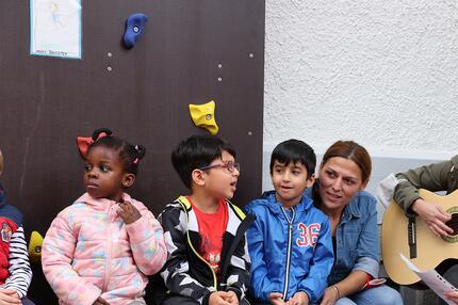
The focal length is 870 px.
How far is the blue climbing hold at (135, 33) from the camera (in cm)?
300.8
